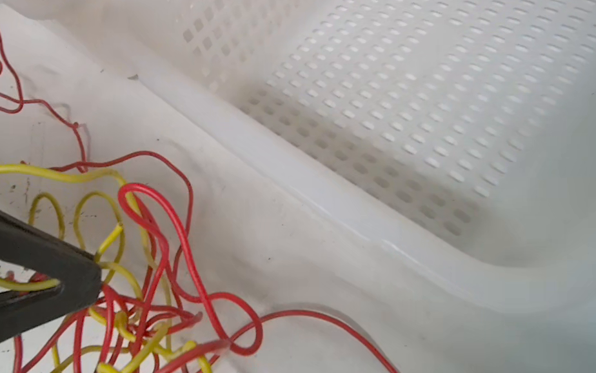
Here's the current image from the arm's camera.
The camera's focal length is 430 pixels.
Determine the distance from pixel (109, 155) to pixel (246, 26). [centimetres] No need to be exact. 14
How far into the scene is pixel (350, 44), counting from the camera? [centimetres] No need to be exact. 34
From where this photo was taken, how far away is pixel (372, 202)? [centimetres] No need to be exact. 17
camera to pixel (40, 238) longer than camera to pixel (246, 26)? no
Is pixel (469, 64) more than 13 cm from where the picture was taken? yes
